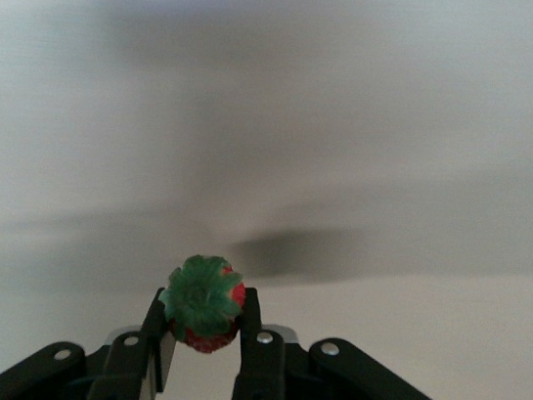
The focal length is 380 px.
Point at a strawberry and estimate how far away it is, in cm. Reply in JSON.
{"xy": [202, 298], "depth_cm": 13.1}
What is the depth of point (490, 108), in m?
0.130
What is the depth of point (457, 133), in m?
0.136
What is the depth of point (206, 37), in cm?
13.7
